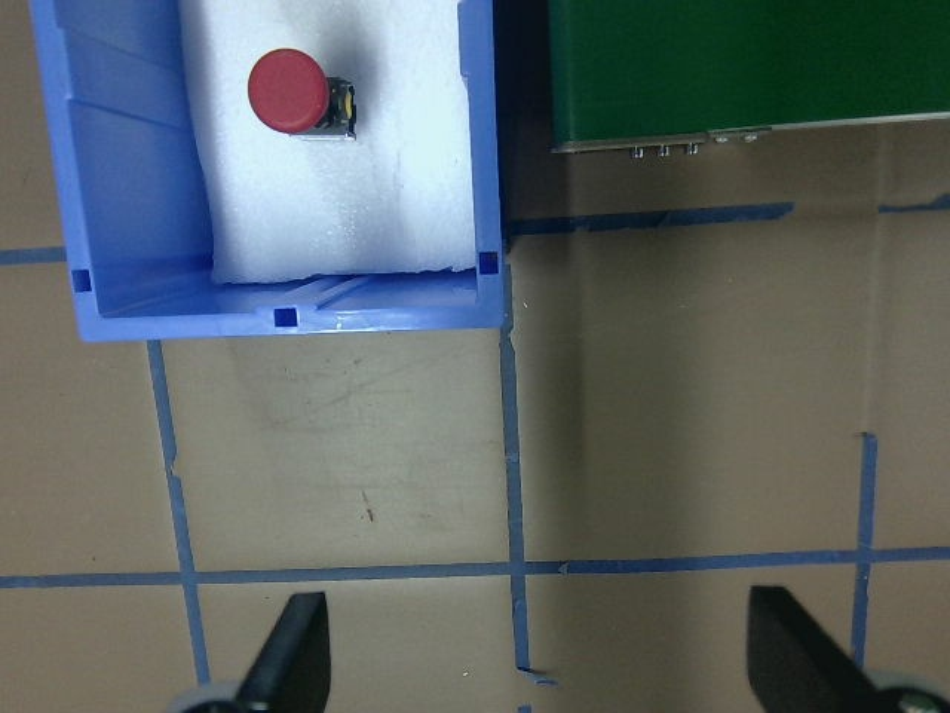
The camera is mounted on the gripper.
Should the TCP slide left or right to align with the red button located at x=288, y=89?
Left for the red button located at x=288, y=89.
What distance along the pointing axis separates the jaws from the red button located at x=288, y=89? Give it in inches.
7.3 inches.
up or down in the cam view to aim at the red button located at x=288, y=89
Looks like up.
